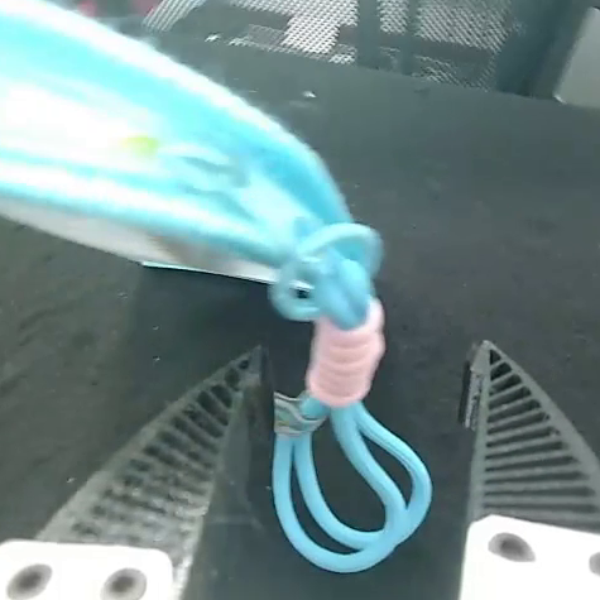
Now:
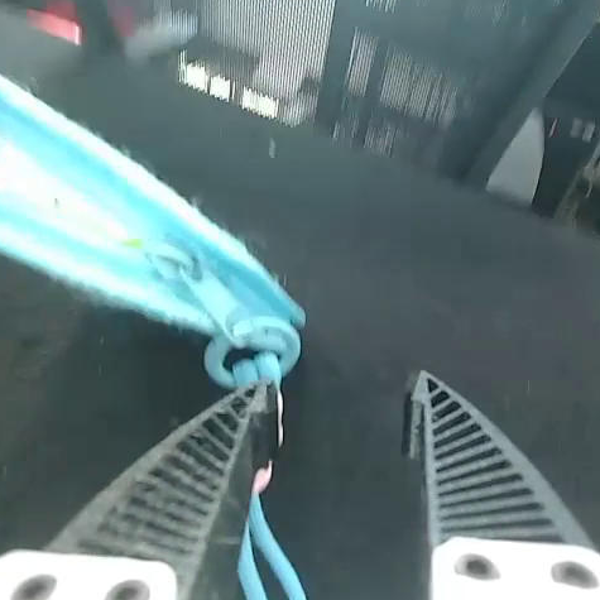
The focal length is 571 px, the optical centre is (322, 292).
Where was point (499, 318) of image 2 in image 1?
[599, 247]
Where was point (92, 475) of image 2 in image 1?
hidden
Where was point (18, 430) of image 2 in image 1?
[77, 432]
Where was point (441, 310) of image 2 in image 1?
[528, 246]
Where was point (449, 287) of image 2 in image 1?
[533, 220]
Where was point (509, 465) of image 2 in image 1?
on the gripper
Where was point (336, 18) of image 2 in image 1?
out of view
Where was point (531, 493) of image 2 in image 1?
on the gripper
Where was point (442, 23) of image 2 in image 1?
out of view
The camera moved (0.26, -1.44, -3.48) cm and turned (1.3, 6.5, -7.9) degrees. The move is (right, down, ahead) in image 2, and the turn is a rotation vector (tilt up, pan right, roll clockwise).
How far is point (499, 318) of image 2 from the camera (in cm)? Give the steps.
In image 1: (599, 247)
Lens distortion: small
Without the rotation = (599, 247) rotated by (-1.3, -6.5, 7.9) degrees = (525, 294)
Disparity in x = 525 - 499 = 26 px
Pixels from centre = 525 - 322 = 203 px
Depth = (focal length × move right - pixels from centre × move ahead) / disparity = (571 × 0.26 - 203 × (-3.48)) / 26 = (148.46 - (-706.44)) / 26 = 854.9 / 26 = 32.9 cm
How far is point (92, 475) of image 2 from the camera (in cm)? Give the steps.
In image 1: hidden, so can't triangulate
Depth ≈ 23.6 cm
